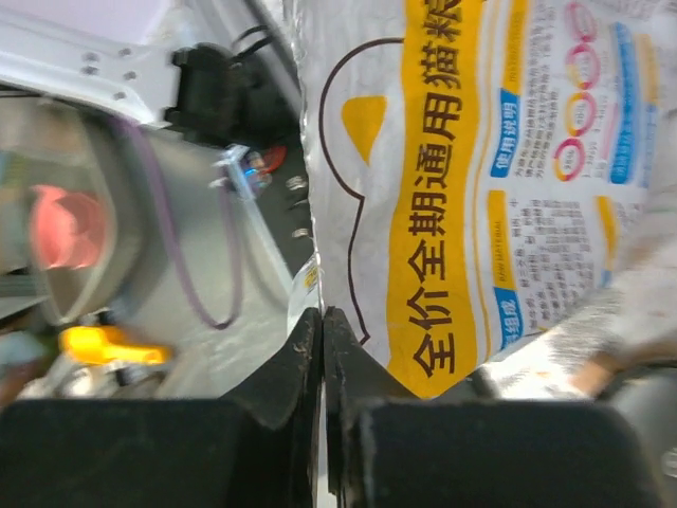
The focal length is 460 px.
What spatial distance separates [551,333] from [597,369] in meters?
0.038

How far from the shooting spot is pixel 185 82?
15.63 inches

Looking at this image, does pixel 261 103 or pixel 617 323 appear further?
pixel 261 103

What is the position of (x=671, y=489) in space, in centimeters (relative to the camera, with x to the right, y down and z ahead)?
(20.5, 14.5, 28.3)

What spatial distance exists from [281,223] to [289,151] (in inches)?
3.18

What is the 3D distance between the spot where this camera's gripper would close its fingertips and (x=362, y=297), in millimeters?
19

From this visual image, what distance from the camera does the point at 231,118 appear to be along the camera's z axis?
16.89 inches

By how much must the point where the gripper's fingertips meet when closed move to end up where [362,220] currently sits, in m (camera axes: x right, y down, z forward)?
(0.013, -0.032, 0.015)

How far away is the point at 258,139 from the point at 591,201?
35.8cm

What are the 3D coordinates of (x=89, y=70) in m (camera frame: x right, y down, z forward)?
(-0.198, -0.146, 0.356)

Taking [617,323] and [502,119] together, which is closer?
[502,119]

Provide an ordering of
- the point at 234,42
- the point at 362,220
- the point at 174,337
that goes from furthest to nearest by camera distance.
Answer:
the point at 174,337, the point at 234,42, the point at 362,220

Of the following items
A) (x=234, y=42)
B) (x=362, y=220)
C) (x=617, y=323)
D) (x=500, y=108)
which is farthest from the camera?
(x=234, y=42)

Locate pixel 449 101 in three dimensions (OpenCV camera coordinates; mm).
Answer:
(43, -60, 180)

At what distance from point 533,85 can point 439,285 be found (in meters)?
0.099

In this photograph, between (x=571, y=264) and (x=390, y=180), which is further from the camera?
(x=571, y=264)

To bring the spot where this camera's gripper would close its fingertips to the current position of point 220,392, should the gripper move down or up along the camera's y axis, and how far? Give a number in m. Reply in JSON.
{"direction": "down", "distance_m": 0.156}

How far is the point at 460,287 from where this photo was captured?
0.598ft

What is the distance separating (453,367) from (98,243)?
0.683m

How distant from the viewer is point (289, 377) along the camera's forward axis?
0.086 m

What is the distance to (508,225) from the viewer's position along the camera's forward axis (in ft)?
0.644

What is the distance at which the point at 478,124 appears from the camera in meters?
0.189

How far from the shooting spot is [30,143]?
697 millimetres

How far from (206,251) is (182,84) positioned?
0.252 m

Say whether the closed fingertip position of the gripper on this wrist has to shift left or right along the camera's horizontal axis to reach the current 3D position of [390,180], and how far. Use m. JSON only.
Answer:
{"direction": "right", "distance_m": 0.024}

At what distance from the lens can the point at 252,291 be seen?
54.6 centimetres

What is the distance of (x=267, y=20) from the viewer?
1.784ft
